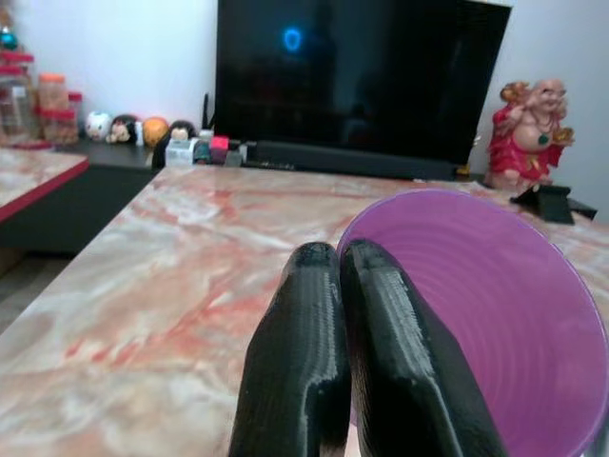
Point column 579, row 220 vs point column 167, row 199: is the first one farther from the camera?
yes
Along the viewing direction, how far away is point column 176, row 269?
I'd estimate 431mm.
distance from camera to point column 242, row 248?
494mm.
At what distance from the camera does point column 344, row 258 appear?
It's roughly 93mm from the lens.
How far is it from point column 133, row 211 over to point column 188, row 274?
Approximately 203mm.
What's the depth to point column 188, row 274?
425mm from the camera.
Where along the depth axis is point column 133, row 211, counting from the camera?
Point column 133, row 211 sits about 566mm away.
